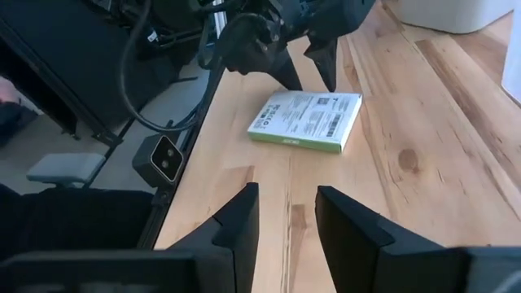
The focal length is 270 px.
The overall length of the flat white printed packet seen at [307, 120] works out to 4.7 inches.
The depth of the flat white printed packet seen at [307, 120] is 12.1 inches.
